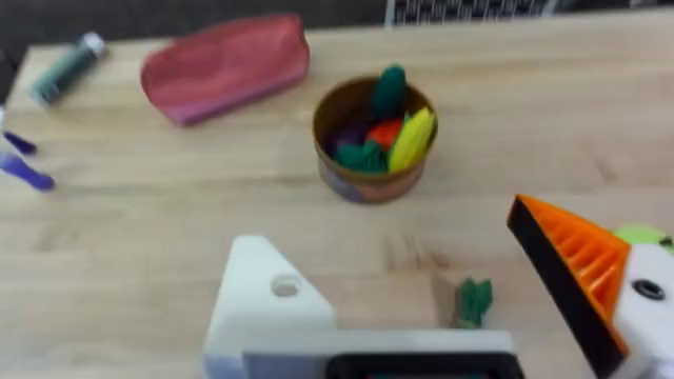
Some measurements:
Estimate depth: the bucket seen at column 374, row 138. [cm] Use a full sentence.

In camera coordinates, the bucket seen at column 374, row 138 has a depth of 45 cm.

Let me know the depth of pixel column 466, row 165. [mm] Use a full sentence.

The estimated depth of pixel column 466, row 165 from the camera is 503 mm.

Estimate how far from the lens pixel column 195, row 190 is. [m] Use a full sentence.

The distance from the camera to pixel column 195, row 190 is 0.50 m.

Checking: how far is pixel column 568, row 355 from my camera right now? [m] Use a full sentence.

The distance between the lens and pixel column 568, row 355 is 0.40 m.

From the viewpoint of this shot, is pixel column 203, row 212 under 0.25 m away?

no

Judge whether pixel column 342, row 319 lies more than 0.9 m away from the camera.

no

